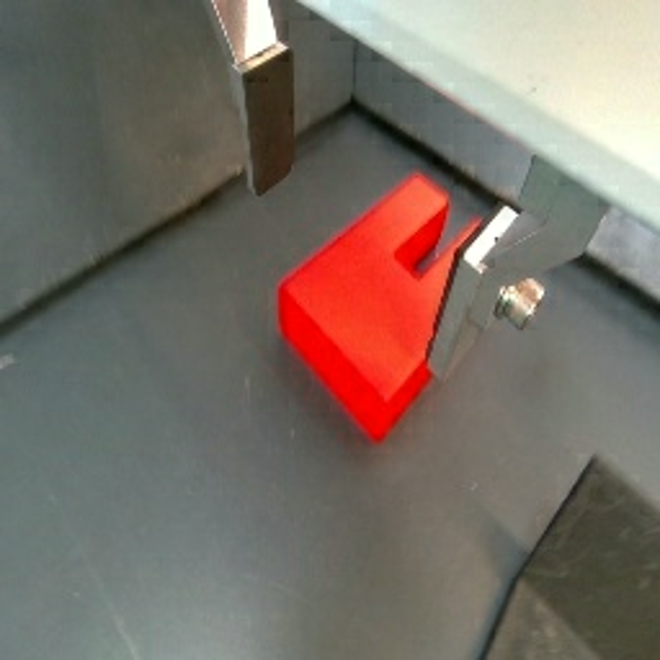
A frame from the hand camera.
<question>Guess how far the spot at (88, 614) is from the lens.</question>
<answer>Looks like 132mm.</answer>
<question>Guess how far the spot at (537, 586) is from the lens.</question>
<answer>Looks like 137mm.</answer>
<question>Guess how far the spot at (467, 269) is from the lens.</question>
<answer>Looks like 103mm.</answer>
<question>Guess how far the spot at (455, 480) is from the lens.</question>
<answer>Looks like 164mm.</answer>
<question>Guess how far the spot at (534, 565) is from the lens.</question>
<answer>Looks like 138mm.</answer>
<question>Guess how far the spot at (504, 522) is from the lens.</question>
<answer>Looks like 157mm.</answer>
